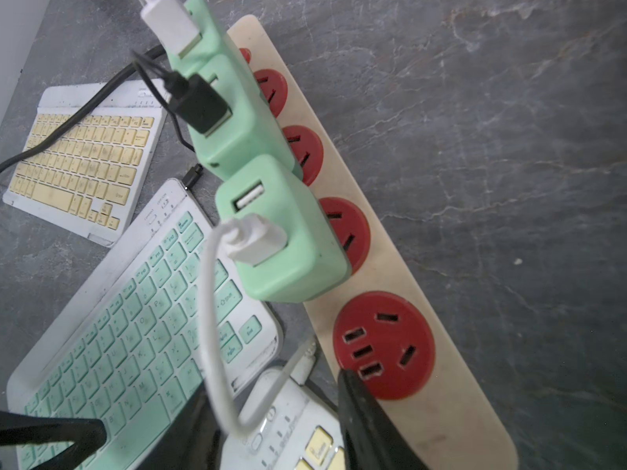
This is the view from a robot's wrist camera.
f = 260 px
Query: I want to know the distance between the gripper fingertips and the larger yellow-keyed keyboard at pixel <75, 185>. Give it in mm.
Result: ~287 mm
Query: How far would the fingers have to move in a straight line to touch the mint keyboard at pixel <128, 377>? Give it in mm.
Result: ~144 mm
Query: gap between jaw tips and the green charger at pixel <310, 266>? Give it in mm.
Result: ~49 mm
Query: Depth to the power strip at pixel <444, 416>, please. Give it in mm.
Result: ~89 mm
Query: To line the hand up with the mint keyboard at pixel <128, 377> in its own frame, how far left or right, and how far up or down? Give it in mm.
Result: 107 mm left, 77 mm down
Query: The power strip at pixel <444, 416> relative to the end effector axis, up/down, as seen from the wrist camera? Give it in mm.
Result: 4 mm down
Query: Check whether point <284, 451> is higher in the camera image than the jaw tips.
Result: no
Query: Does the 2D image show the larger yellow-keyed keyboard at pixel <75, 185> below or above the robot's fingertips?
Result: above
